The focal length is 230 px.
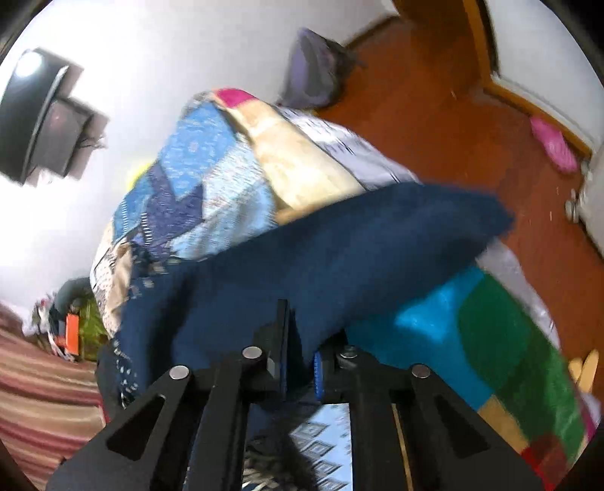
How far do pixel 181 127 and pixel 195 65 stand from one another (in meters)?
0.786

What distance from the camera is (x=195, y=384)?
0.065m

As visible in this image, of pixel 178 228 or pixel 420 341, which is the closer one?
pixel 420 341

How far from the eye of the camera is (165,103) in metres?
0.922

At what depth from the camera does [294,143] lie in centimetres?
38.3

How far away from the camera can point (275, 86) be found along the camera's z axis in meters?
1.163

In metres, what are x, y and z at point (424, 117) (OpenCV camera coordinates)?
(0.518, -0.527, 0.713)

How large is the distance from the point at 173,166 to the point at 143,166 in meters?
0.889

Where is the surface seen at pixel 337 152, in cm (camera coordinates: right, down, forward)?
(8.0, -18.2, 40.3)

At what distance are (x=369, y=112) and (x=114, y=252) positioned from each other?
112.1cm

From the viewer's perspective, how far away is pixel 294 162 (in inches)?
13.65

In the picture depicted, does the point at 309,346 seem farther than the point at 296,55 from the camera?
No

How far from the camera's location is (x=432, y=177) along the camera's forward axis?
0.646 m

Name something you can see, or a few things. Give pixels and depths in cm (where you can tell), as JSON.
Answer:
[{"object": "backpack", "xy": [317, 72], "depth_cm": 89.4}, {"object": "pink slipper", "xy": [553, 144]}, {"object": "plain navy sleeve", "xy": [359, 257]}]

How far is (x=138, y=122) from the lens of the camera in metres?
0.910

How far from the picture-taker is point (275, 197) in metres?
0.321

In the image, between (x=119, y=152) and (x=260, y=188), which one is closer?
(x=260, y=188)

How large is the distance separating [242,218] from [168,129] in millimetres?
1151
